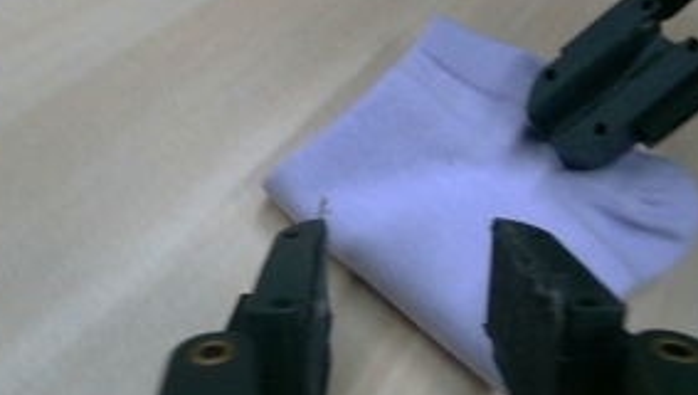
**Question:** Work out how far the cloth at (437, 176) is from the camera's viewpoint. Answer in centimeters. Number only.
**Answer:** 13.7

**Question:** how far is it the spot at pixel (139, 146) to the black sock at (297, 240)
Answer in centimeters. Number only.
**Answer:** Black sock not found.

